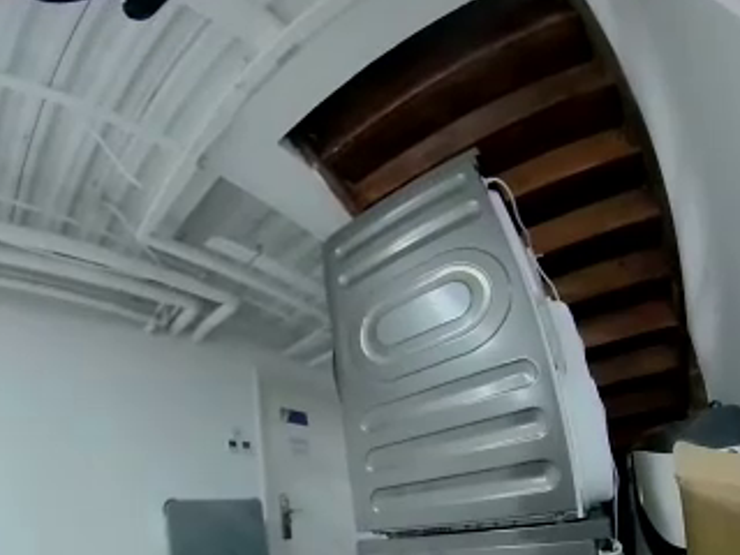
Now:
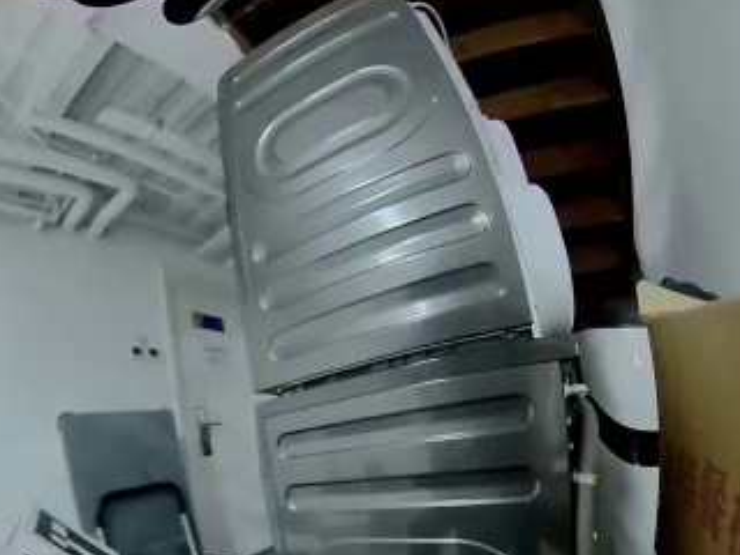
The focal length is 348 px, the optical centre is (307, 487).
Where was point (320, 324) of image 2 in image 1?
[413, 491]
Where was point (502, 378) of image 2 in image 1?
[550, 550]
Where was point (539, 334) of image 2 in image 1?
[582, 512]
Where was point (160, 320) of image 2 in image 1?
[253, 416]
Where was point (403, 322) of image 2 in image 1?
[477, 499]
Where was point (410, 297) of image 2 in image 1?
[484, 479]
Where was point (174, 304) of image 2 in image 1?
[265, 401]
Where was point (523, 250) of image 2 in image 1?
[573, 448]
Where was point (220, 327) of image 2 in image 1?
[304, 421]
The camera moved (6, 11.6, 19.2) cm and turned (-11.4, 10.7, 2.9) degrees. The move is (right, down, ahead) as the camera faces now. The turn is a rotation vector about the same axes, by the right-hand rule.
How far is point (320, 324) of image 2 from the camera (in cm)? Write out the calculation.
In image 1: (413, 491)
Lens distortion: too large to triangulate
Depth by eye: about 52.3 cm
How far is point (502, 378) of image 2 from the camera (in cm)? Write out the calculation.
In image 1: (550, 550)
Lens distortion: too large to triangulate
Depth by eye: about 40.2 cm
